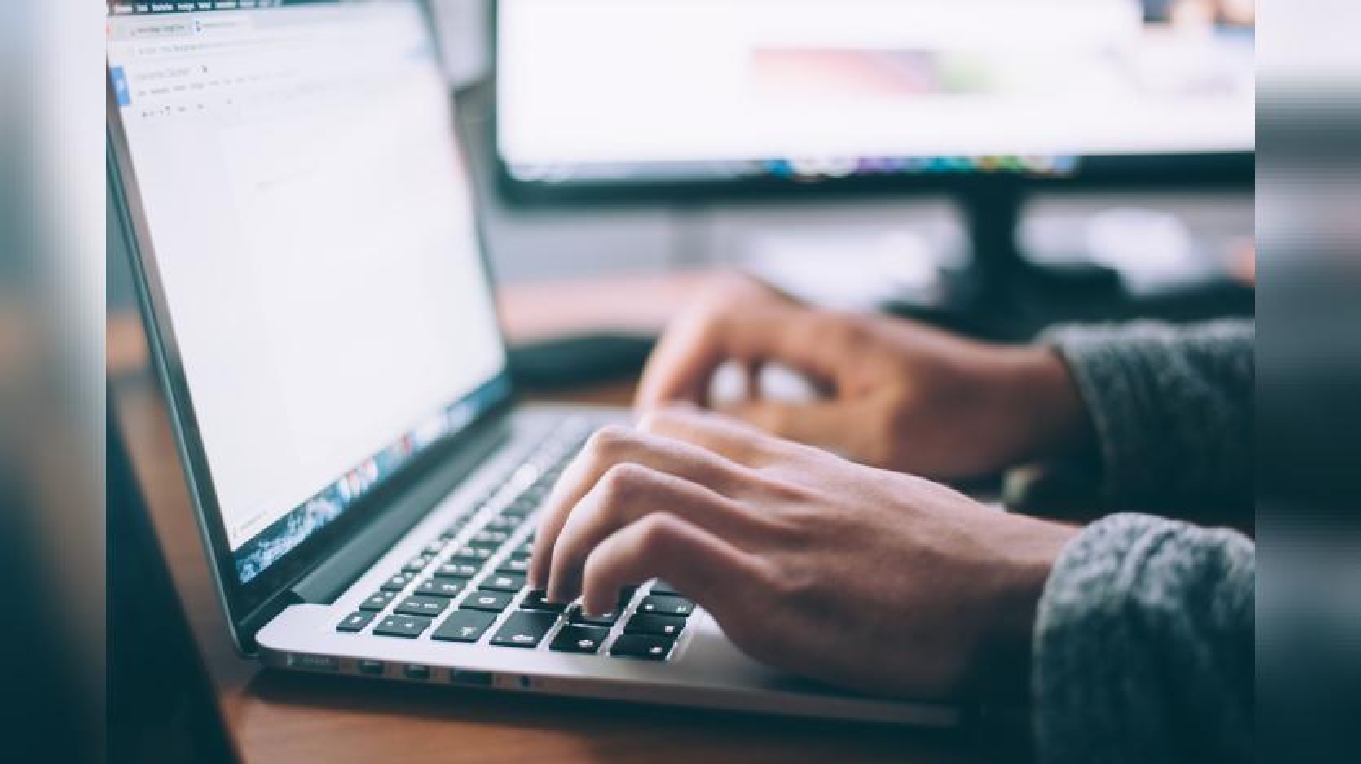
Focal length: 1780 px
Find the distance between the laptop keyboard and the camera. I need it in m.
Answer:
0.632 meters.
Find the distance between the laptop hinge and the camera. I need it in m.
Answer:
0.705 meters.
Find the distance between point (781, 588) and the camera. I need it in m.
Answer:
0.571 meters.
